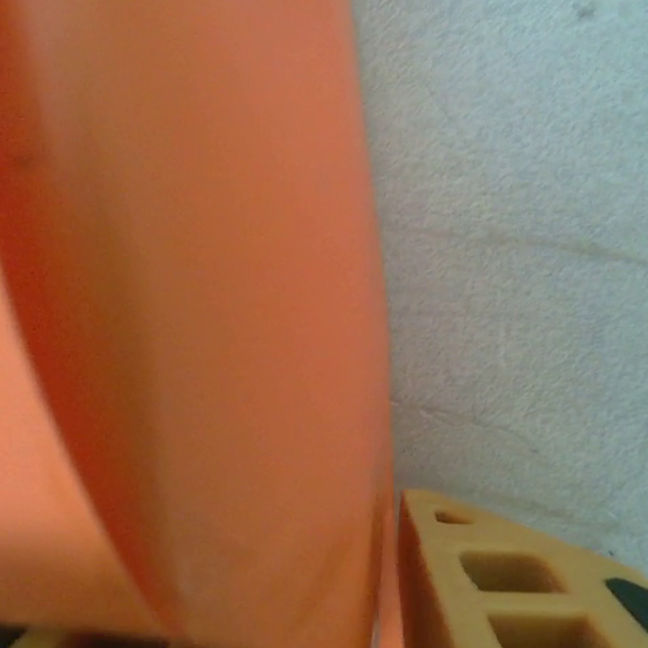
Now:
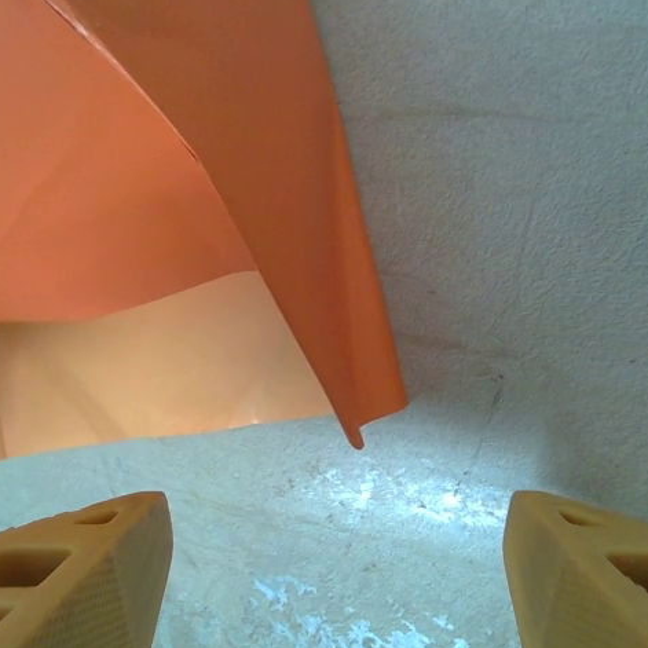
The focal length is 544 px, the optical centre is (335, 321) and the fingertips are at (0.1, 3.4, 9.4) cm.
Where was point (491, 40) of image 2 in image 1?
[645, 177]
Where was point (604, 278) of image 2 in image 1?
out of view
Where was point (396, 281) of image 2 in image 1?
[489, 433]
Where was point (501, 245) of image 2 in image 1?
[629, 410]
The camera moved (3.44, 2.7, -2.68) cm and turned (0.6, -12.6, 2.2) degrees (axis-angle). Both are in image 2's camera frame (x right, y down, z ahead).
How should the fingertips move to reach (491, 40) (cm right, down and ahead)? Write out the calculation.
Match in image 1: (645, 177)
Lens distortion: small
Without the rotation = (645, 177) rotated by (-0.6, 12.6, -2.2) degrees = (821, 143)
Parallax in x = 821 − 491 = 330 px
Pixels from centre = 821 − 335 = 486 px
Depth = (focal length × move right − pixels from centre × move ahead) ÷ parallax = (544 × 3.44 − 486 × (-2.68)) ÷ 330 = (1871.36 − (-1302.48)) ÷ 330 = 3173.84 ÷ 330 = 9.6 cm
Right of the camera = (x − centre x) × depth ÷ focal length = (491 − 335) × 9.6 ÷ 544 = 2.8 cm
Down from the camera = (y − centre y) × depth ÷ focal length = (40 − 321) × 9.6 ÷ 544 = -5.0 cm
Offset = (right, down, depth) − fingertips = (2.8, -5.0, 9.6) − (0.1, 3.4, 9.4) = (2.7, -8.4, 0.2) cm
Between the fingers? no
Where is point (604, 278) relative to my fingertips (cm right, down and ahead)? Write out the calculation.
Match in image 1: out of view, so can't triangulate
Estimated depth ≈ 9.3 cm
Right of the camera = (x − centre x) × depth ÷ focal length = (604 − 335) × 9.3 ÷ 544 = 4.6 cm
Down from the camera = (y − centre y) × depth ÷ focal length = (278 − 321) × 9.3 ÷ 544 = -0.7 cm
Offset = (right, down, depth) − fingertips = (4.6, -0.7, 9.3) − (0.1, 3.4, 9.4) = (4.5, -4.1, -0.1) cm
Between the fingers? no
